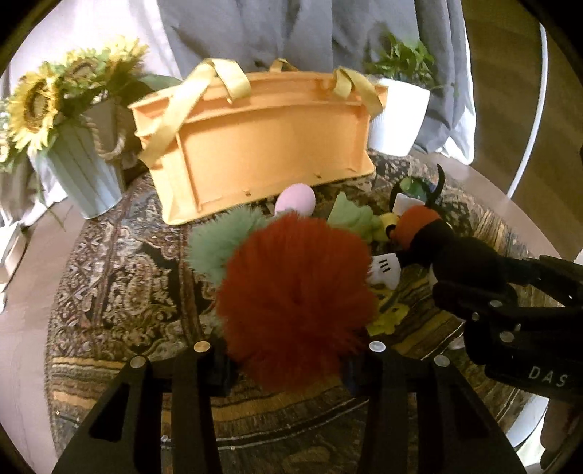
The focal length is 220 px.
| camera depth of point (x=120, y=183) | 0.270 m |
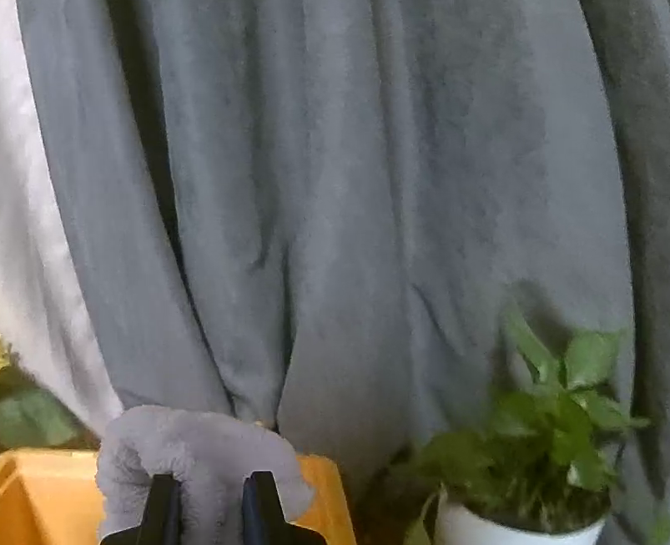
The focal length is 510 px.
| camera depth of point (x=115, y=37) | 0.378 m |
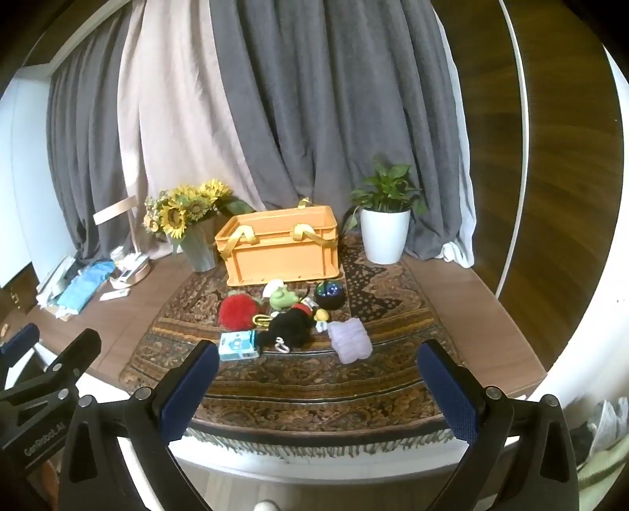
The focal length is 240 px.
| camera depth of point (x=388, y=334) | 0.433 m |
